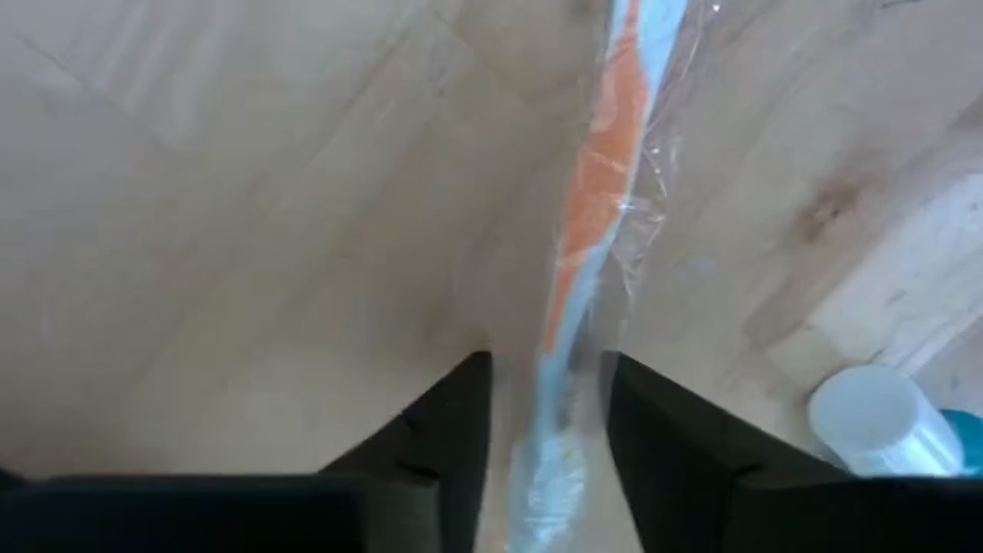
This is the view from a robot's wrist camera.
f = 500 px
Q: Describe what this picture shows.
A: A black gripper is held over a worn, wood-look surface where a thin orange and pale blue item lies in clear plastic wrap, with a white cylinder and a teal object off to the right.
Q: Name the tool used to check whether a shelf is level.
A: A spirit level.
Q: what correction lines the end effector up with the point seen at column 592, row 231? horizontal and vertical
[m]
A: right: 0.008, up: 0.032
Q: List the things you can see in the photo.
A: There is a long, thin item in clear plastic wrap, a white cylindrical object, part of a teal object, and black gripper fingers on a wood-look surface.
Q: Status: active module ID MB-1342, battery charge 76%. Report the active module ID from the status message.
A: The active module ID is MB-1342.
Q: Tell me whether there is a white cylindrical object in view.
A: Yes, there is.
